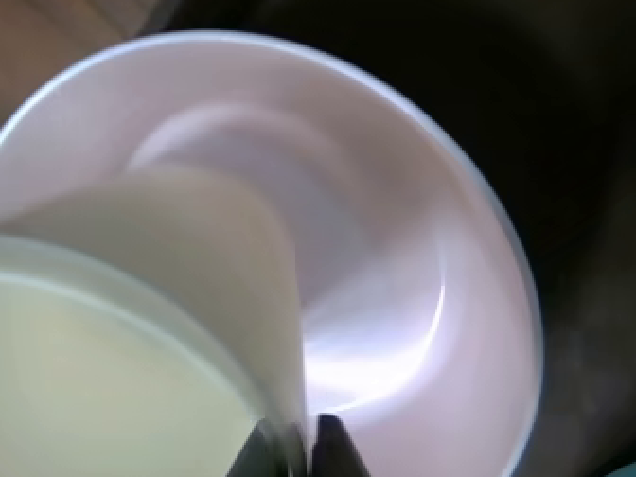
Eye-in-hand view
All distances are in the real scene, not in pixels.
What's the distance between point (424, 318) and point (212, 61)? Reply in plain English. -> approx 79 mm
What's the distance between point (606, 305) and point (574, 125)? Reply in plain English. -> approx 44 mm
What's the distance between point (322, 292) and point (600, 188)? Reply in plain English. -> approx 69 mm
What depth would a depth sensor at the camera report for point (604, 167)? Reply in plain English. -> Close to 140 mm.
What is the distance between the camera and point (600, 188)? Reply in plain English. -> Estimated at 142 mm.
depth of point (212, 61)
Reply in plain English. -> 138 mm, roughly.
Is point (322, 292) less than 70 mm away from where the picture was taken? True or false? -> false
